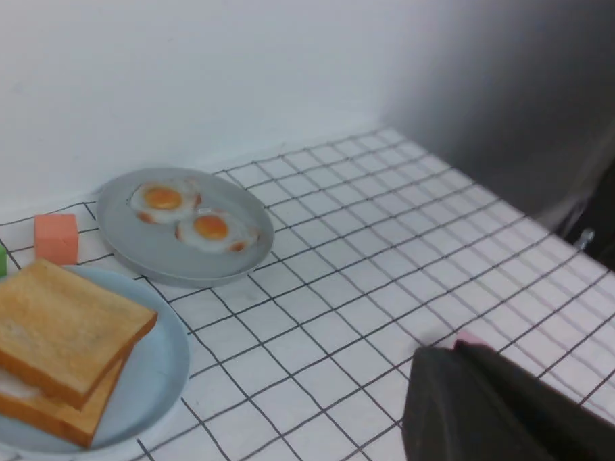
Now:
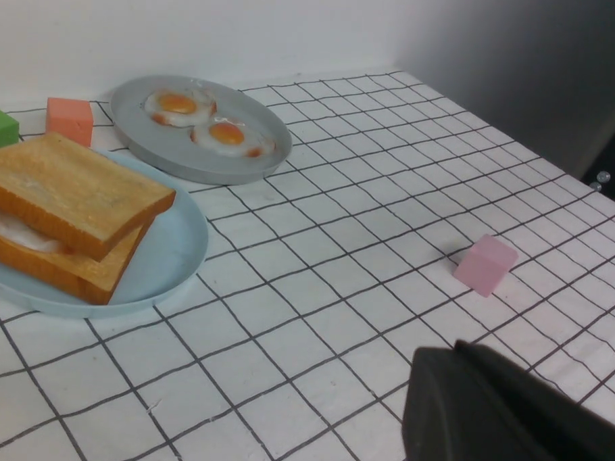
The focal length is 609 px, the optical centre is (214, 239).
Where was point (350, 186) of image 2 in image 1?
[333, 275]
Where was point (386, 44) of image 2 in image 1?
[369, 112]
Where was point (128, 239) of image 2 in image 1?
[111, 372]
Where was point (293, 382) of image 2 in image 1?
out of view
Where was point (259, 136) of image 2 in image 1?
[243, 226]
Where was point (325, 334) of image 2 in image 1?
[305, 455]
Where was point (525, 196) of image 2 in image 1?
[508, 267]
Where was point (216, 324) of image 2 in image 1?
[197, 453]
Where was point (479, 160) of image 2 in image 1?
[463, 228]
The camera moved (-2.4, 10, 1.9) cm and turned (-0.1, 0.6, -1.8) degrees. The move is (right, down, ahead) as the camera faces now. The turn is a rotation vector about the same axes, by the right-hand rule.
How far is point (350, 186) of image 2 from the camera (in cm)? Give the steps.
In image 1: (333, 275)
Lens distortion: small
Without the rotation = (333, 275) rotated by (0.1, -0.6, 1.8) degrees = (325, 277)
Disparity in y = 277 - 186 = 91 px
Pixels from centre = 277 - 239 = 38 px
Depth = (focal length * move down - pixels from centre * move ahead) / disparity = (609 * 10 - 38 * 1.9) / 91 = (6090 - 72.2) / 91 = 6017.8 / 91 = 66.1 cm
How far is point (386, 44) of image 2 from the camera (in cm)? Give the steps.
In image 1: (369, 112)
Lens distortion: small
Without the rotation = (369, 112) rotated by (0.1, -0.6, 1.8) degrees = (366, 116)
Disparity in y = 116 - 44 = 72 px
Pixels from centre = 116 - 239 = -123 px
Depth = (focal length * move down - pixels from centre * move ahead) / disparity = (609 * 10 - (-123) * 1.9) / 72 = (6090 - (-233.7)) / 72 = 6323.7 / 72 = 87.8 cm
